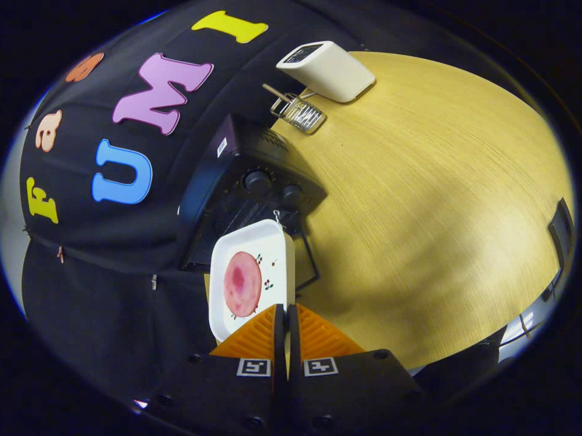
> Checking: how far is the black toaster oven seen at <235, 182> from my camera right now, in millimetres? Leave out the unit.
261
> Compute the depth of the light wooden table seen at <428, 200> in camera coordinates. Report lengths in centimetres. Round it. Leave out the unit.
22
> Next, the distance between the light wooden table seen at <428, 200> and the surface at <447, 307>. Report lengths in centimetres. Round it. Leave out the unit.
17
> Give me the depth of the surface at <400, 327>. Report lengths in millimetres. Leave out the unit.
207
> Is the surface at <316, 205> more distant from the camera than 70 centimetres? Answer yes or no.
no
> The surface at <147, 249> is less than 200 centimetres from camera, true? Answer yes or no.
yes
